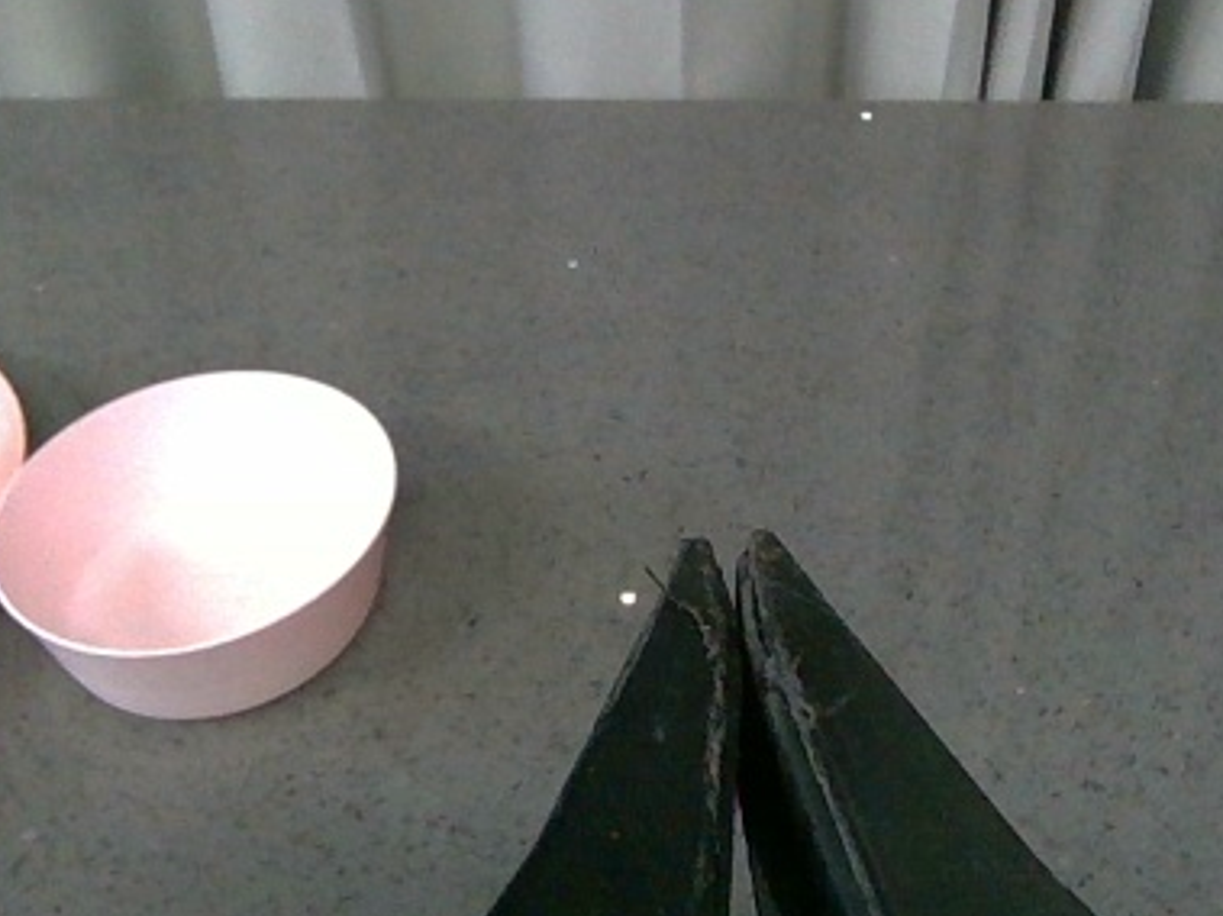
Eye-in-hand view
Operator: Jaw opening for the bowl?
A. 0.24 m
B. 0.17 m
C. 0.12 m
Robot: C
